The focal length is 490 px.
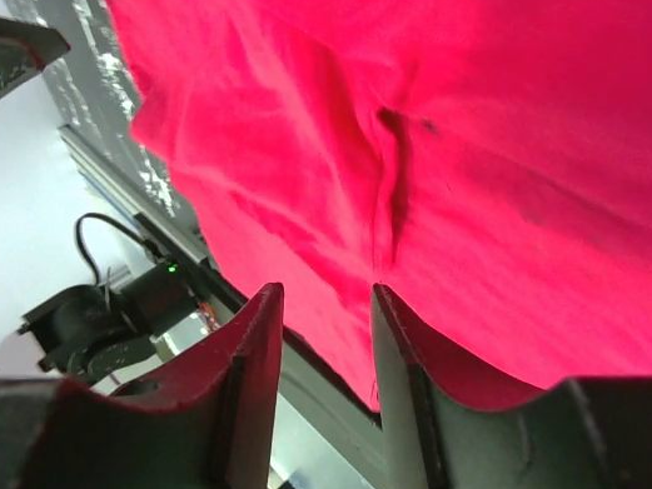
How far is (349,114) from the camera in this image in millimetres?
169

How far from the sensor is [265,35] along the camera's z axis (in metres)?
0.171

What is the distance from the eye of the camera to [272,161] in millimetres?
207

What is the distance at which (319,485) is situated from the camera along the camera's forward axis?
0.635 m

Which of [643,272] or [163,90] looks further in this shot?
[163,90]

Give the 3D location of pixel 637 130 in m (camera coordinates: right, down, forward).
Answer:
(0.070, -0.026, 0.108)

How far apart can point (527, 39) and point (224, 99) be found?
143mm

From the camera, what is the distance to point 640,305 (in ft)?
0.448

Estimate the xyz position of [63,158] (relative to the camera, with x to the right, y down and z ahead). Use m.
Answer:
(-0.366, -0.121, 0.679)

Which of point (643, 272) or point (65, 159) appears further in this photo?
point (65, 159)

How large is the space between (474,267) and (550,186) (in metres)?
0.052

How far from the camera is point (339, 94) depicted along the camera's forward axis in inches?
6.55

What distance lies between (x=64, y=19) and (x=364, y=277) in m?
0.328

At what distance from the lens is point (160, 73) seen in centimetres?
27.5

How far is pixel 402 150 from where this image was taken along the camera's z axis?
0.173 meters

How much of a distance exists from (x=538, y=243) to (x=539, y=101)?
4.8 centimetres

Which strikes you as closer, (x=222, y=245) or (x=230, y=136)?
(x=230, y=136)

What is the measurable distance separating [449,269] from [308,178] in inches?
2.62

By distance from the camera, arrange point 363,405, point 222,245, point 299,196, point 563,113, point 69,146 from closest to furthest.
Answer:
point 563,113
point 299,196
point 363,405
point 222,245
point 69,146

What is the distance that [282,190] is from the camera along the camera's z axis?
206 millimetres

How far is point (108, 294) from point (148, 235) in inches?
3.60

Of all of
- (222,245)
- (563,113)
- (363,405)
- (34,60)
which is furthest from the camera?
(222,245)

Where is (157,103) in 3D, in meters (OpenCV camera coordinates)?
(-0.096, -0.081, 0.277)
